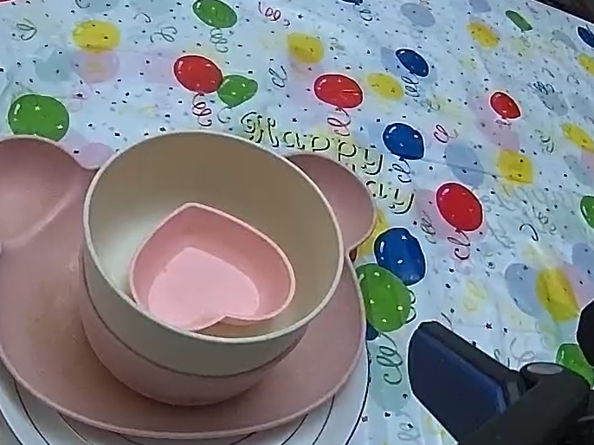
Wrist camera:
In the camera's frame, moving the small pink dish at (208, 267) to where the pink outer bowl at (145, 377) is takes 0.028 meters to the left, 0.044 meters down and 0.038 meters back.
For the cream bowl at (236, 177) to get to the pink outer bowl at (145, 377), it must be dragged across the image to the left.
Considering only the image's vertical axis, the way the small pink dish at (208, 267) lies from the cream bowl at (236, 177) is down.
